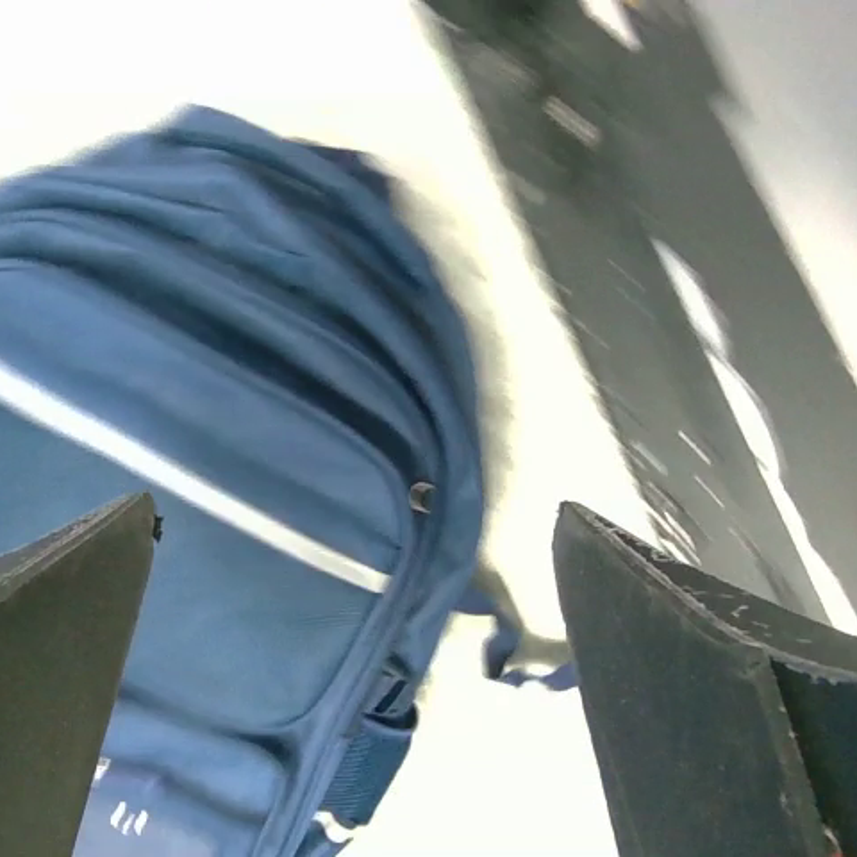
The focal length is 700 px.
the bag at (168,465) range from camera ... 309mm
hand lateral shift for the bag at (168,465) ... 89mm left
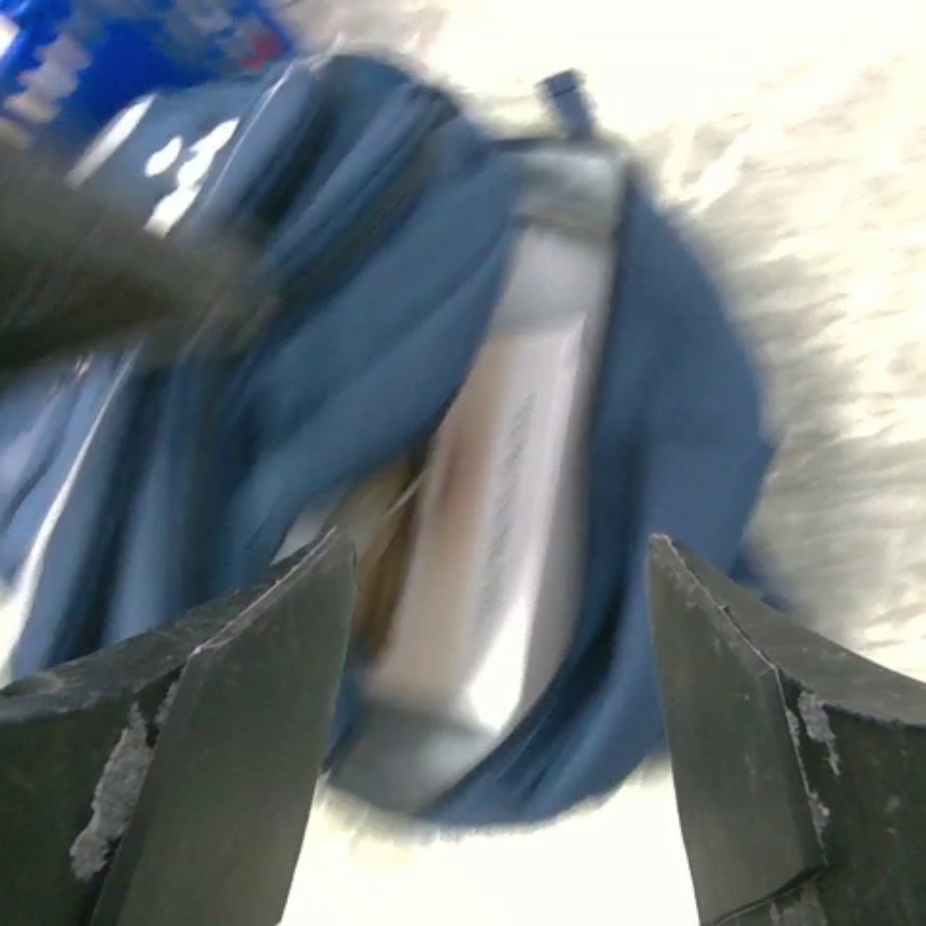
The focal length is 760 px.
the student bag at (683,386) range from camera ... 280mm
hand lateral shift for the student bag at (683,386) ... 63mm right
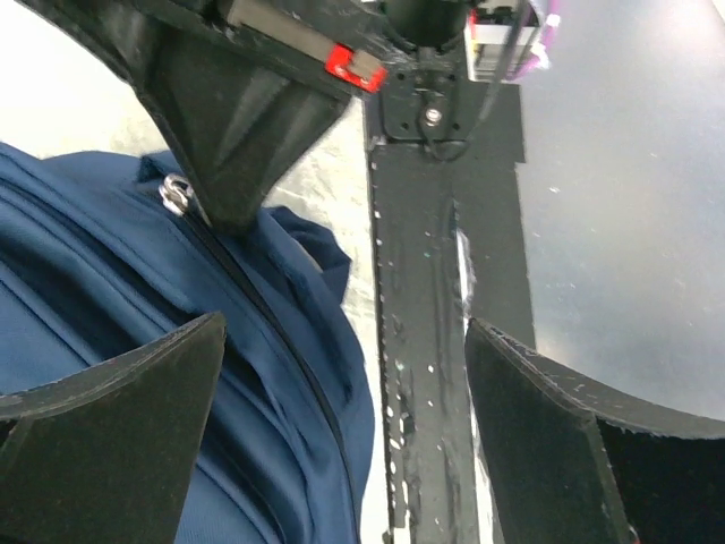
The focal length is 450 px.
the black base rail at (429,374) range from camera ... 320mm
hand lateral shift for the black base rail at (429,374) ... 55mm right
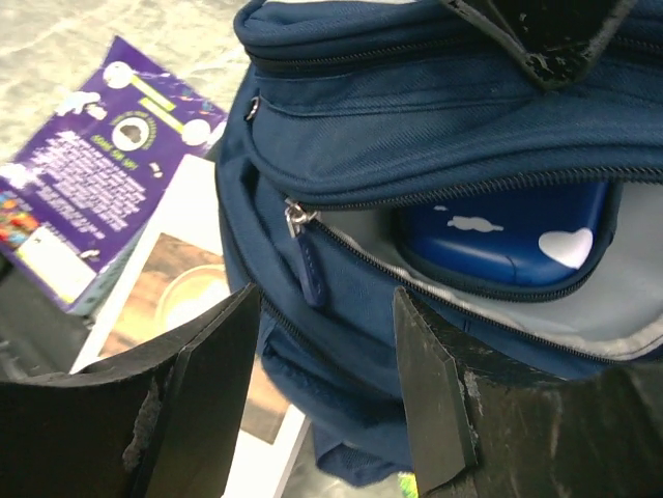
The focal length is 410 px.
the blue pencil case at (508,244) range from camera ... 159mm
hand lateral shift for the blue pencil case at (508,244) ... 71mm right
